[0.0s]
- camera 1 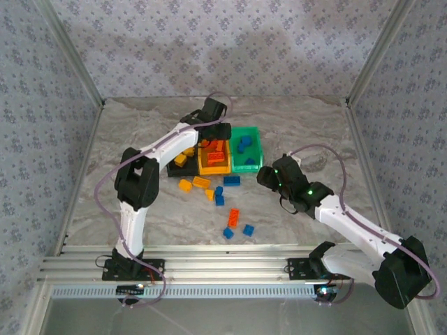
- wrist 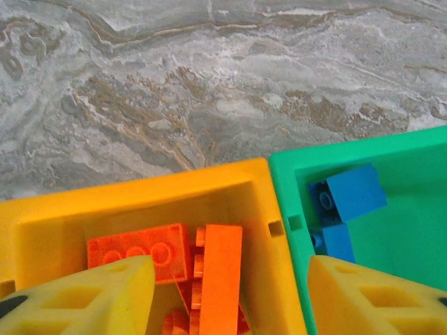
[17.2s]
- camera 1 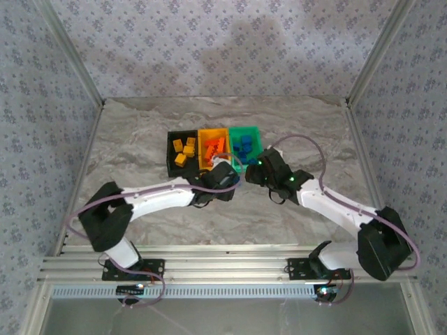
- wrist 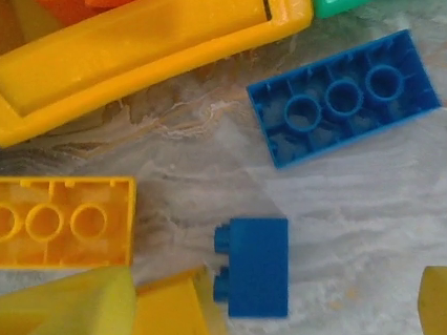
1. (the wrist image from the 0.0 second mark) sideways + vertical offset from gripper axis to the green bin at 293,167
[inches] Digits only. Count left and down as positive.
(-1.2, -0.5)
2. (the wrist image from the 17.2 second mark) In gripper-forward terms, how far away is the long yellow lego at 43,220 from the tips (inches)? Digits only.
1.9
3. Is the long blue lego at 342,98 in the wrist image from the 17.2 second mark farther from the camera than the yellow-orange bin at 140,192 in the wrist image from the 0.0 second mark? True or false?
true
